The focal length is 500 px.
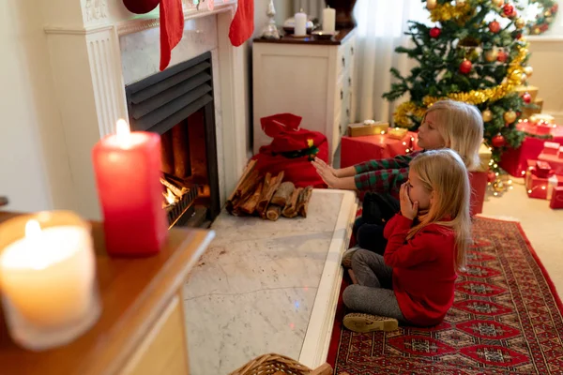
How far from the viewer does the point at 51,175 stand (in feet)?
4.32

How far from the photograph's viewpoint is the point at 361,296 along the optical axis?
6.07ft

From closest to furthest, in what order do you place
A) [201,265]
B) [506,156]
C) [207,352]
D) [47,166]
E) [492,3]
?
1. [47,166]
2. [207,352]
3. [201,265]
4. [492,3]
5. [506,156]

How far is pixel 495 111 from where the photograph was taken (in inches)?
117

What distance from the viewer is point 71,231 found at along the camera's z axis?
516 mm

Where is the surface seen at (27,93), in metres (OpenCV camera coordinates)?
(-0.61, -0.23, 1.21)

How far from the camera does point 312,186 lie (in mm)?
2754

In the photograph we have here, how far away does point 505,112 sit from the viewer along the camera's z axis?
9.85ft

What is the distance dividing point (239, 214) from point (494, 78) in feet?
5.81

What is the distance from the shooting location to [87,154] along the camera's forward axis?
1.35 m

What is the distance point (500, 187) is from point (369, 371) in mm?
1902

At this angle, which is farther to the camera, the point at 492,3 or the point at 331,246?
the point at 492,3

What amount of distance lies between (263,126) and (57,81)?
5.07 ft

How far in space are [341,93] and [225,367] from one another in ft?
7.06

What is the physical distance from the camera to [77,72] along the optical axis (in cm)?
128

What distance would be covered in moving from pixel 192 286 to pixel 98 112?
33.3 inches

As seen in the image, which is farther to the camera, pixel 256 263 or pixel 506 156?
pixel 506 156

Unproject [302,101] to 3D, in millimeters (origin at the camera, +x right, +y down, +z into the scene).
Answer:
(131, -532, 3102)

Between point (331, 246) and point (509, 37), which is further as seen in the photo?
point (509, 37)

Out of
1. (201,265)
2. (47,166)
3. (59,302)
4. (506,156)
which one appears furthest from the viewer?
(506,156)

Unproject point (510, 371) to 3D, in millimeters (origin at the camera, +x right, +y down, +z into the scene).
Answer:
(763, 613, 1664)

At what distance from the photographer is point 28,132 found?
122 cm

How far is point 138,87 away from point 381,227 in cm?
122
